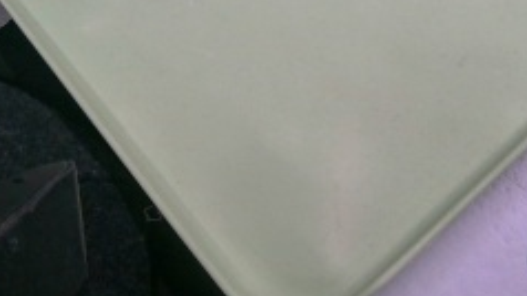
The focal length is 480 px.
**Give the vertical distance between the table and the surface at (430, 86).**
0.0 in

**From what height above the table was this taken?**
6.9 in

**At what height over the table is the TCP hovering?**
2.9 in

